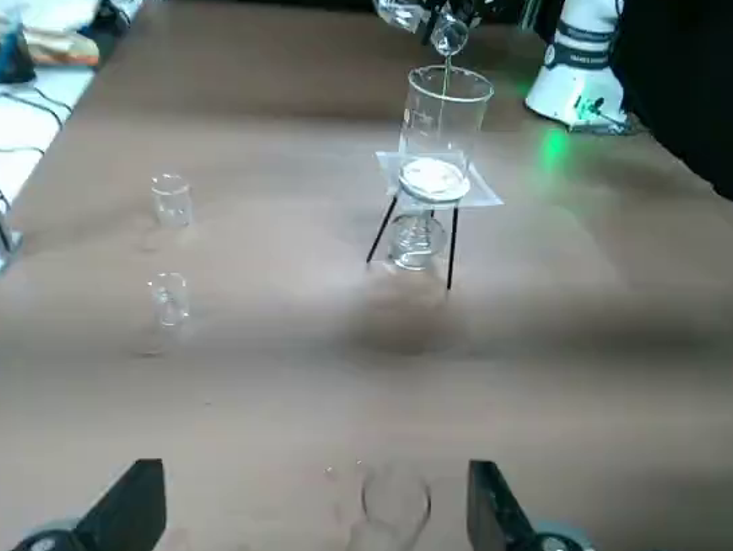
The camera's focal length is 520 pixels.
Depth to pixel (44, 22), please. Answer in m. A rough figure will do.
That's 1.07 meters.
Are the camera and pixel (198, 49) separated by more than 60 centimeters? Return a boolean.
true
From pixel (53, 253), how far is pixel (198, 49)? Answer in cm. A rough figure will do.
approx 78 centimeters
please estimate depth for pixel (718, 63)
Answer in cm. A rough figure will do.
Pixel (718, 63) sits about 101 centimeters away.
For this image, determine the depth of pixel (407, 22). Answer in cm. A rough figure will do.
58 centimeters from the camera.
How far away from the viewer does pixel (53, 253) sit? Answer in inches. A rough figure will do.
About 26 inches from the camera.
